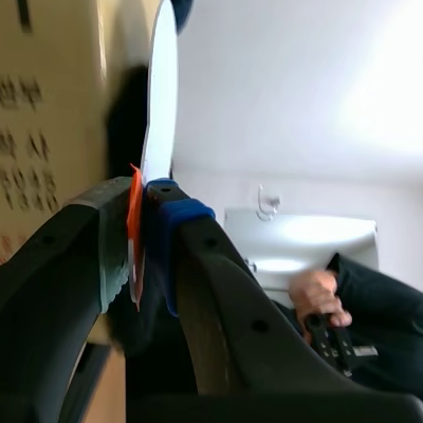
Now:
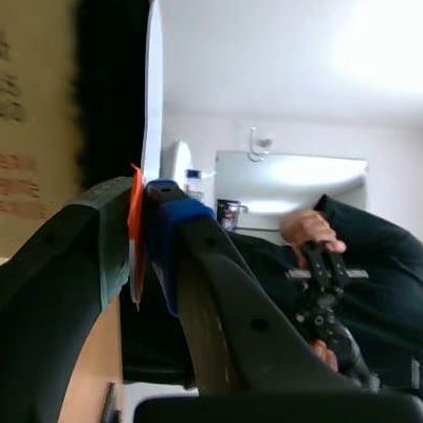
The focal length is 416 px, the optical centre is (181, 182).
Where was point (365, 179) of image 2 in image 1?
[375, 239]
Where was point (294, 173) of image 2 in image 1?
[303, 232]
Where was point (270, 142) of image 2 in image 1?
[278, 200]
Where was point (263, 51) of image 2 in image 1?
[271, 113]
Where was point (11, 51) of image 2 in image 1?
[52, 155]
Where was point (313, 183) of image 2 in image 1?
[323, 242]
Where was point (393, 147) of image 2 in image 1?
[402, 207]
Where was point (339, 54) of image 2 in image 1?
[345, 117]
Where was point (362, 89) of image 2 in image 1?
[368, 150]
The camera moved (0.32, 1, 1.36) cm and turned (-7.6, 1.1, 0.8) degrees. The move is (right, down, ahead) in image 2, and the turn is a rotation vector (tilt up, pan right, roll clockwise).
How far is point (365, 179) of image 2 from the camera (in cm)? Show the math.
Same point in image 1: (375, 239)
Lens distortion: small
Without the rotation = (375, 239) rotated by (7.6, -1.1, -0.8) degrees = (364, 181)
Shift in y = 181 - 179 = 2 px, too small to triangulate
Estimated depth ≈ 246.1 cm
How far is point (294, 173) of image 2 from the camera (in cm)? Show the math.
Same point in image 1: (303, 232)
Lens distortion: small
Without the rotation = (303, 232) rotated by (7.6, -1.1, -0.8) degrees = (294, 175)
Shift in y = 175 - 173 = 2 px, too small to triangulate
Estimated depth ≈ 264.4 cm
